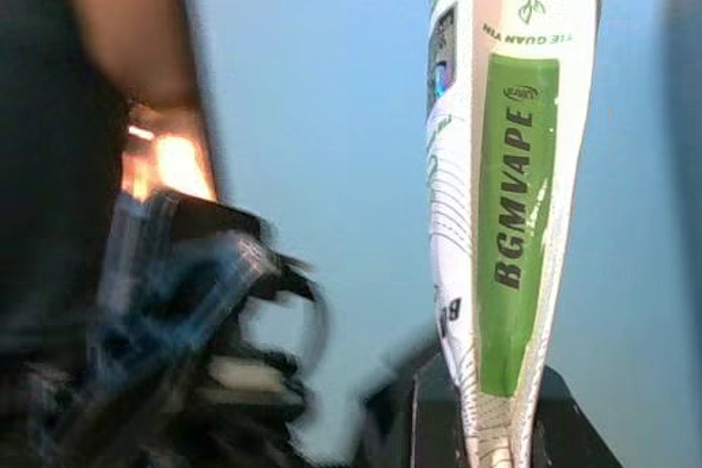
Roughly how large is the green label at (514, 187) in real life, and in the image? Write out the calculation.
True span ~ 5.2 cm
Opposite edges: (500, 395), (524, 59)
Apparent span = sqrt((524 - 500)**2 + (395 - 59)**2) = 337 px
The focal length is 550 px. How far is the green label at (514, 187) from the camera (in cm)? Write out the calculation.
Distance = focal length * true span / apparent span = 550 * 5.2 / 337 = 8.5 cm
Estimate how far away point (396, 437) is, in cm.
7.7
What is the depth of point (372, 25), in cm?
47.2
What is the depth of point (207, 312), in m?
0.129
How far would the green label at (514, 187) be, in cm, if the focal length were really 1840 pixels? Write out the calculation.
Distance = focal length * true span / apparent span = 1840 * 5.2 / 337 = 28.4 cm
